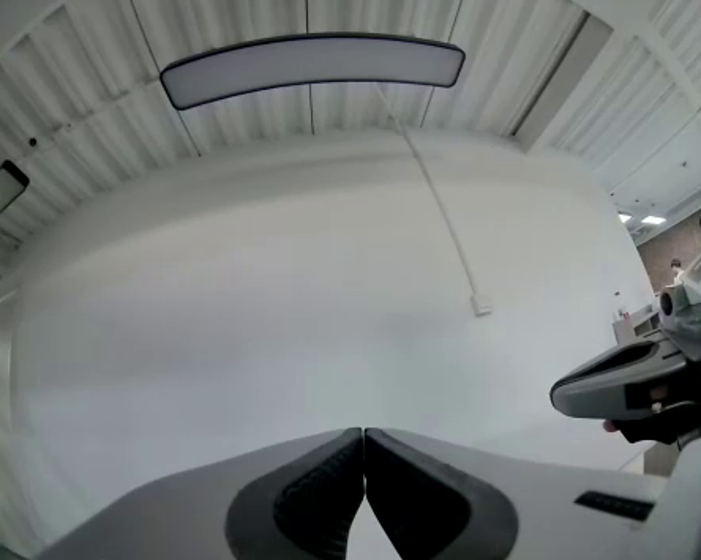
Give me the range from the camera to the white wall near (256,319).
(1) 1413 mm
(2) 824 mm
(3) 480 mm
(4) 2423 mm
(2)
How far into the scene is the spot at pixel (209,404), counting from the camera?
(1) 701 mm
(2) 492 mm
(1)
Looking at this photo, is the spot at pixel (326,213) or the spot at pixel (466,128) farther from where the picture was taken?
(1) the spot at pixel (466,128)
(2) the spot at pixel (326,213)
(1)
Tell me which of the spot at pixel (414,384) and the spot at pixel (177,223) sits nearer to the lens.
(1) the spot at pixel (177,223)
(2) the spot at pixel (414,384)
(2)
The white wall near (256,319) and the spot at pixel (177,223): distance?
(1) 1374 mm
(2) 674 mm
(3) 962 mm
(2)
Camera distance of the spot at pixel (213,322)?
(1) 821 mm
(2) 399 mm
(1)
